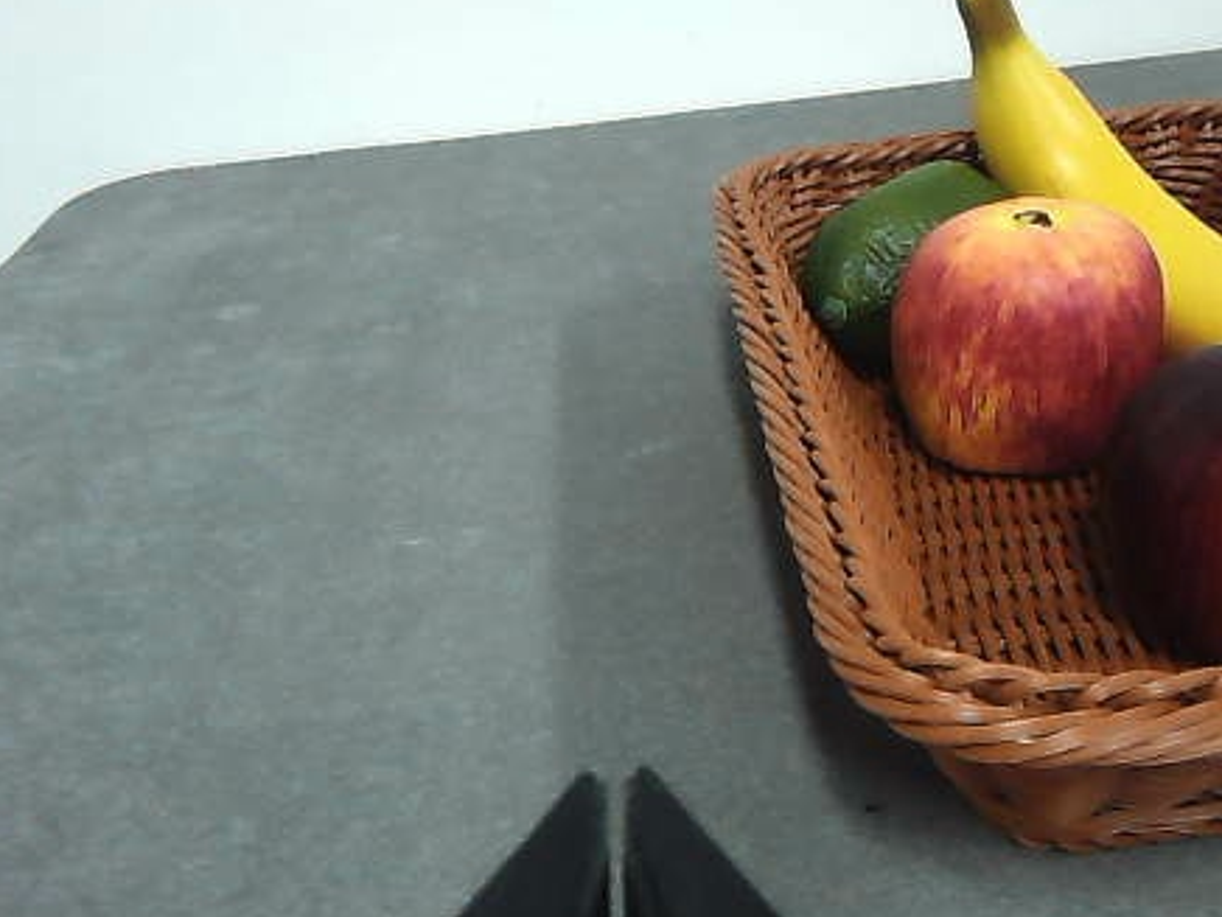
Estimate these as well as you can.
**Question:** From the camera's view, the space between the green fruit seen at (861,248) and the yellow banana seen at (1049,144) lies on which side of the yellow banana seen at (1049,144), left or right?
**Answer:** left

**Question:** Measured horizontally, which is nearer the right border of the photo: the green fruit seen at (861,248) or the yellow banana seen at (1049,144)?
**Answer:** the yellow banana

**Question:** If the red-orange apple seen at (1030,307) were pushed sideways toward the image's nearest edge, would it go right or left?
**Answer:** right

